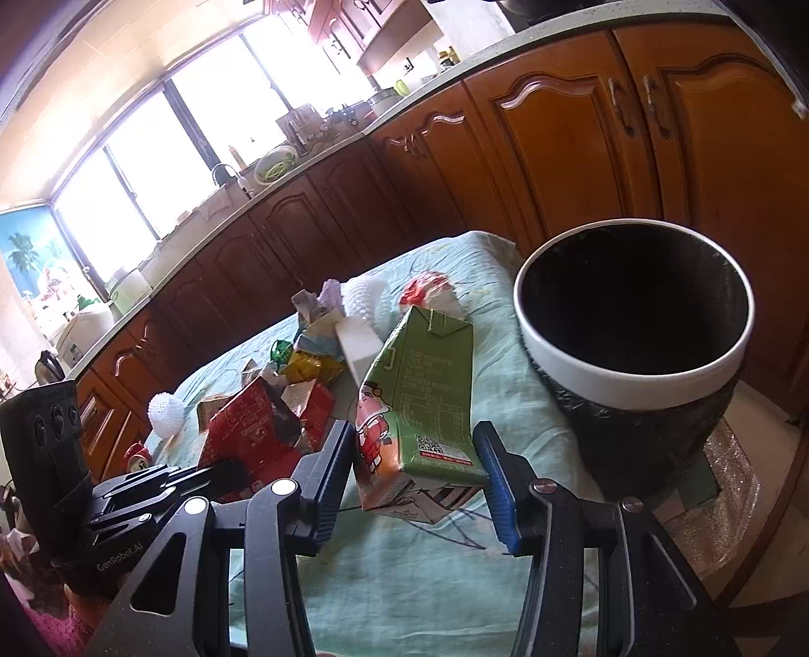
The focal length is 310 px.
**Question:** The green milk carton width?
[A] 3.0 cm [B] 4.4 cm
**Answer:** B

**Question:** Please tell me the depth of the green milk carton as seen from the camera.
[A] 4.5 cm [B] 1.2 cm [C] 8.9 cm [D] 2.3 cm
**Answer:** C

